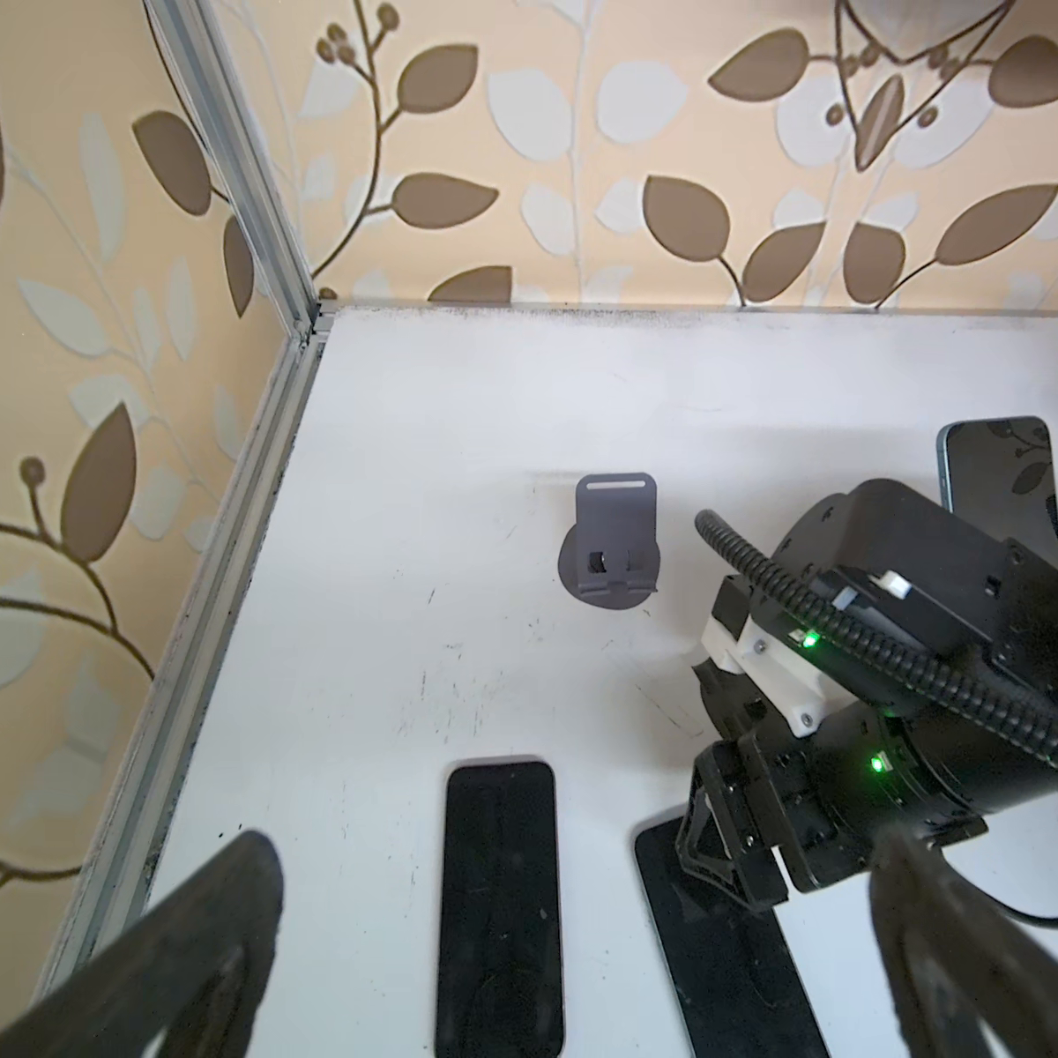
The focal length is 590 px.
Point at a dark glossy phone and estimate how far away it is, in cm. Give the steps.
Position in the image: (501, 912)
Edges: (441, 909), (559, 909)
Size in pixels = 559 − 441 = 118 px
Actual size ≈ 7.0 cm
Depth = focal length × actual size / size in pixels = 590 × 7.0 / 118 = 35.0 cm
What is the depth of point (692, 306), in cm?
70.1
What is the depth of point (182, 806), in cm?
38.1
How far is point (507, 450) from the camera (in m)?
0.55
